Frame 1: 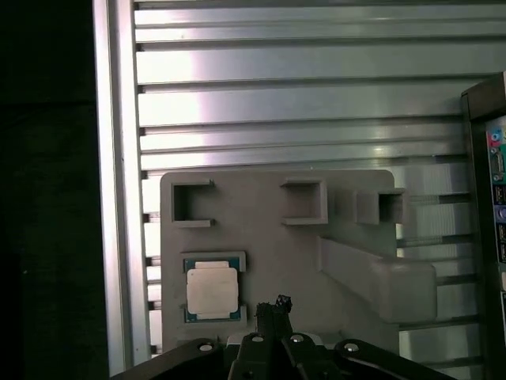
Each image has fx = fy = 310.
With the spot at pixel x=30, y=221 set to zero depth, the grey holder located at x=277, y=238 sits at -79.9 centimetres.
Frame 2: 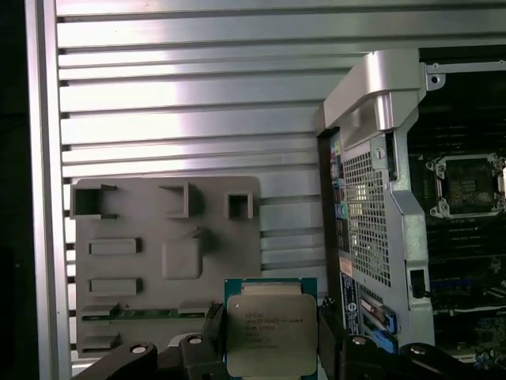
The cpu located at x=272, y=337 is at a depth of 14.6 centimetres.
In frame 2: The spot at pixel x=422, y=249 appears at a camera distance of 21.8 centimetres.
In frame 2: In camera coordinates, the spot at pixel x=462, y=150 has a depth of 37.5 centimetres.
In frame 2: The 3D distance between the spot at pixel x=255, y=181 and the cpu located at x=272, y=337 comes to 25.0 centimetres.
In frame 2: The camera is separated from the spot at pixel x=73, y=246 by 37.6 centimetres.
